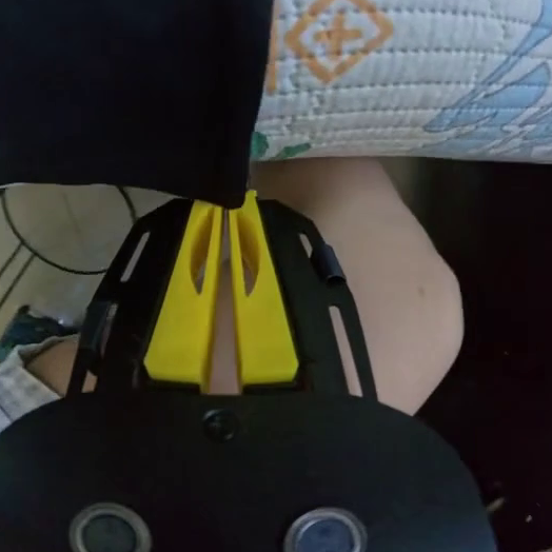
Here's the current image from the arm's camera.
Prompt: I want to know how far pixel column 437, row 111 is from the camera. Reply in plain English.
Response: Approximately 11.1 cm.

Prompt: Let me check the distance from pixel column 312, row 69 to pixel column 437, row 111. Reply in plain English.
Response: Best guess: 6.7 cm.

Prompt: Say the depth of pixel column 290, row 96. Reply in plain English.
Response: Pixel column 290, row 96 sits about 9.6 cm away.

Prompt: Find the distance between pixel column 165, row 333 and the camera. Reply in plain English.
Response: Roughly 6.9 cm.

Prompt: what is distance of pixel column 284, row 318 to the camera
Reply in plain English.
Response: It's 7.7 cm away.

Prompt: What depth would a depth sensor at the camera report for pixel column 336, row 95? Reply in plain English.
Response: About 9.8 cm.

Prompt: How much distance separates the camera from pixel column 312, row 69? Reply in plain English.
Response: The camera is 8.5 cm from pixel column 312, row 69.

